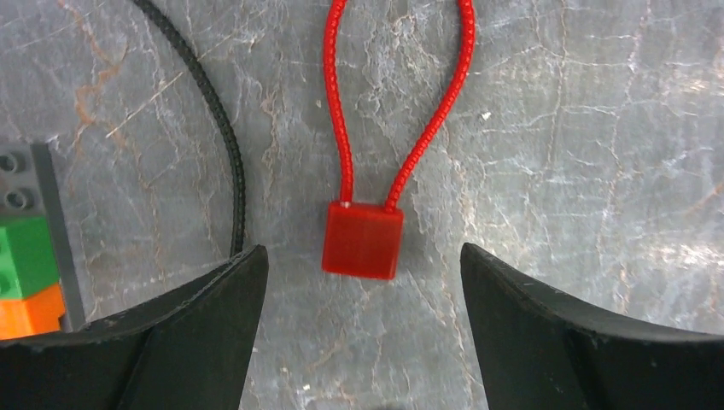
Right now, the red tag located at column 363, row 238 is 1 cm from the gripper tips.
